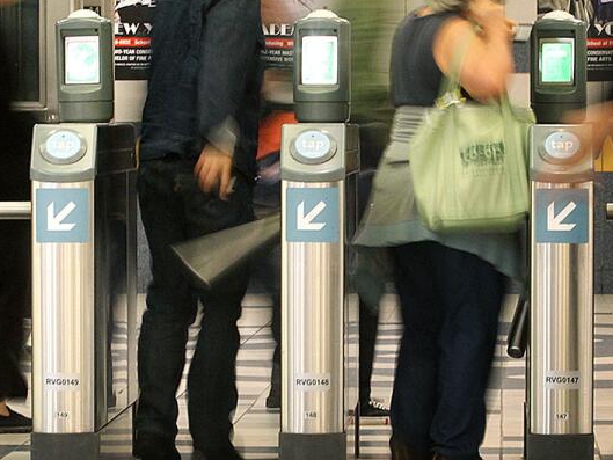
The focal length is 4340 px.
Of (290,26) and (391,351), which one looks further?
(290,26)

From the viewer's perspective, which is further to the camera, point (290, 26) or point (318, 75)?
point (290, 26)

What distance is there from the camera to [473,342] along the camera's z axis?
12.0 meters

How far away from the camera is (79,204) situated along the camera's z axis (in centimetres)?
1192

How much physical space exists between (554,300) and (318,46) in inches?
37.8

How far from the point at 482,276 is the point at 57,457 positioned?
50.6 inches

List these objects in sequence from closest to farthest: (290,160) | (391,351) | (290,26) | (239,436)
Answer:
(290,160), (239,436), (391,351), (290,26)

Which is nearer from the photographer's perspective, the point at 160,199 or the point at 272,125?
the point at 160,199

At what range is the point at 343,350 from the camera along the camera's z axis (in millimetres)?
12061

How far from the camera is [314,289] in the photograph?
11921mm

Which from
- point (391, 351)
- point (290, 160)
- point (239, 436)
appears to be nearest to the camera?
point (290, 160)

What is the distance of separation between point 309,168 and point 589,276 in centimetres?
84

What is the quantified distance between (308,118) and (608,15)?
12.8 m

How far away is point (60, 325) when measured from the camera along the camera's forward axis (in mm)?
12034

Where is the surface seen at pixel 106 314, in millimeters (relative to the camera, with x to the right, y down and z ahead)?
(-572, 241, 12393)

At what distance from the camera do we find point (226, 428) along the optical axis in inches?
506

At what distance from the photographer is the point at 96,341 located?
1220 centimetres

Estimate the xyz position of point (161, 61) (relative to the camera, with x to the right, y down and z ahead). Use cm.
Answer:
(-42, -49, 1257)

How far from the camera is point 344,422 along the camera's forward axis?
12107mm

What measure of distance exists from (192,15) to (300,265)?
0.93m

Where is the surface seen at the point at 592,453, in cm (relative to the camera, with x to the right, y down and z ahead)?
(78, 61, 1188)

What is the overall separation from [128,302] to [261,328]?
8.72 meters

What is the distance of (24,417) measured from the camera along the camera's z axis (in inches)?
576
